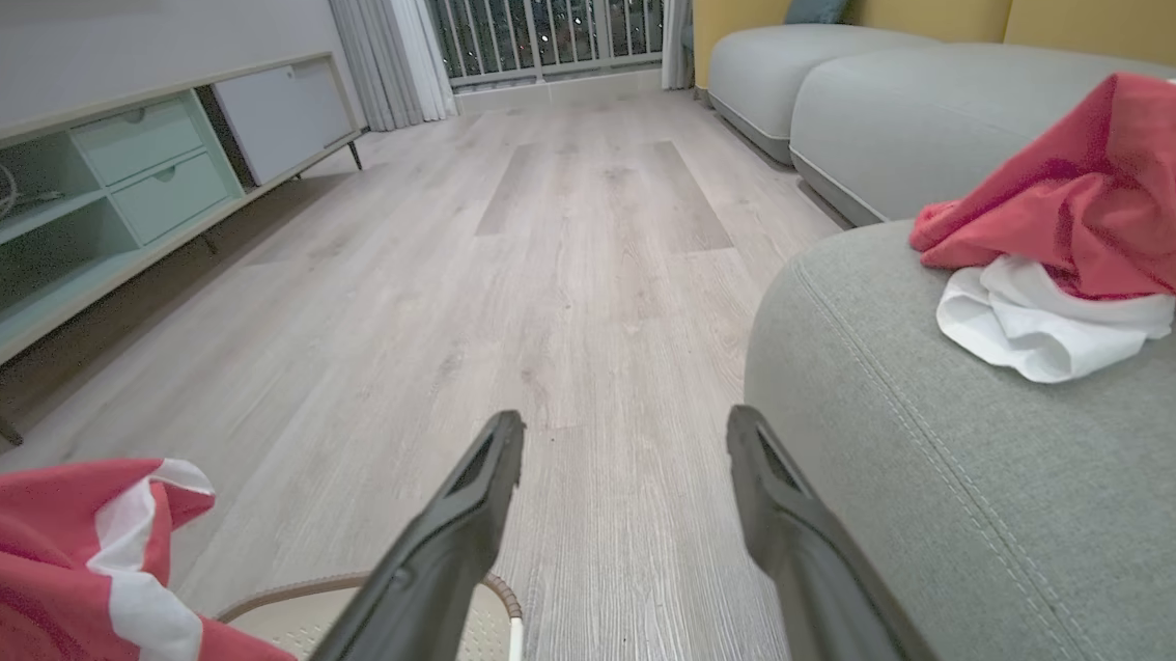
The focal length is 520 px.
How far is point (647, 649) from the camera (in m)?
0.54
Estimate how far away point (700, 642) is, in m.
0.54
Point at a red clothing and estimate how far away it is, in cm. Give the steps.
Location: (1084, 204)
Edges: (1097, 88), (1097, 298)
Apparent size = 298 - 88 = 210 px
Actual size ~ 10.6 cm
Depth = focal length * actual size / apparent size = 520 * 10.6 / 210 = 26.2 cm
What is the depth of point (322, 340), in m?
1.19
